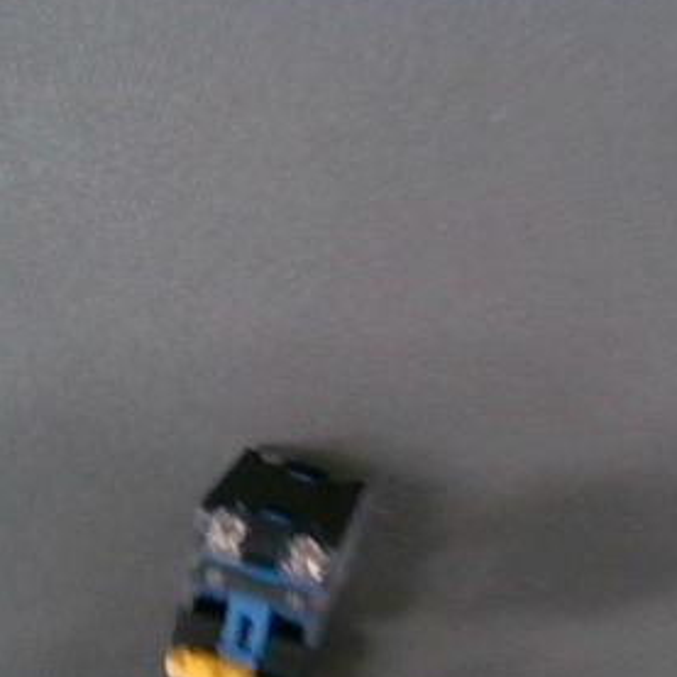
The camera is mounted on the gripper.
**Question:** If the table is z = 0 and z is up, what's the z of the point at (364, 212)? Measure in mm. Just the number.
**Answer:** 0

